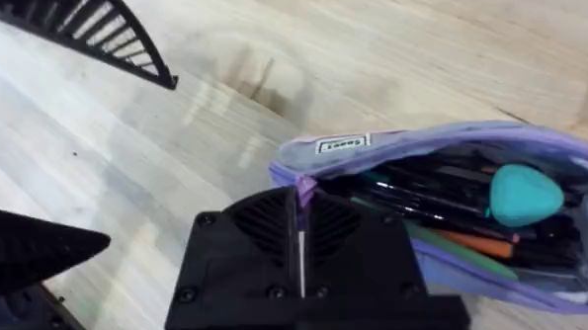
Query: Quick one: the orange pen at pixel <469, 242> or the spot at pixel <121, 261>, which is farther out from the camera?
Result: The spot at pixel <121, 261> is further.
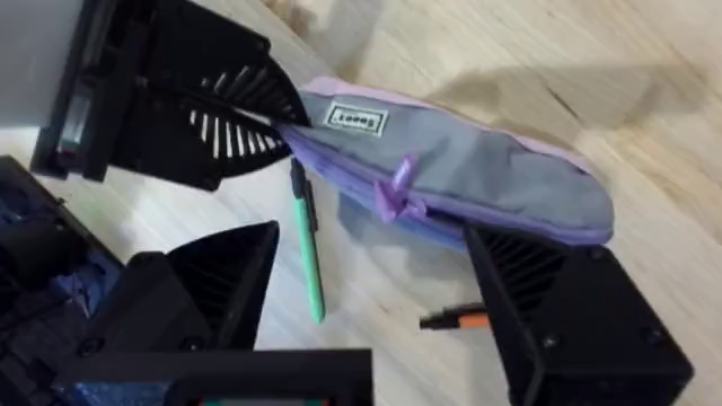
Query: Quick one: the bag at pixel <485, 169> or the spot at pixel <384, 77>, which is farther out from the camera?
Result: The spot at pixel <384, 77> is further.
